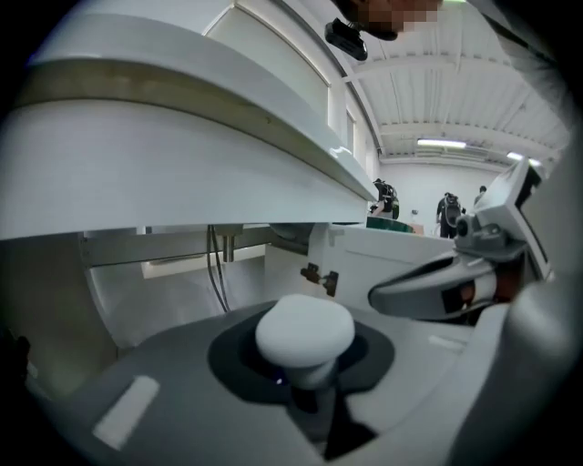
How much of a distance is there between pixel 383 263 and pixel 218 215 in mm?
273

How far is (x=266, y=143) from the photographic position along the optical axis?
0.14 metres

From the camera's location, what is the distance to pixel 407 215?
336.6 cm

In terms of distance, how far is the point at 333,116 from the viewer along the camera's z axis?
141.3 cm

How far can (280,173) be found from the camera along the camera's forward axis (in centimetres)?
16.1

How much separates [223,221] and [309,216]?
139 mm

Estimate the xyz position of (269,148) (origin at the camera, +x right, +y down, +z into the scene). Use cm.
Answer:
(-2.8, -9.6, 14.2)

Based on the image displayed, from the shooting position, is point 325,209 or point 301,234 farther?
point 301,234

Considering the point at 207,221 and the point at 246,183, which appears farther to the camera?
the point at 246,183

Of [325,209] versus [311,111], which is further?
[325,209]

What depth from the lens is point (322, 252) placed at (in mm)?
317

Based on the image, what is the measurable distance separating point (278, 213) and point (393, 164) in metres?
4.94

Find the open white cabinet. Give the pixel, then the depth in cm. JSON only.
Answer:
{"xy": [172, 288], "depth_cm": 42.2}

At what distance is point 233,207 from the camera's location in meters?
0.12

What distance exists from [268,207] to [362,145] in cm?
302.5

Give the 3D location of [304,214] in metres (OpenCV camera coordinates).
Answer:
(0.017, -0.028, 0.211)

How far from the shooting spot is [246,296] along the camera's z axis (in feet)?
2.36

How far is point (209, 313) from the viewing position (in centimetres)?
55.7
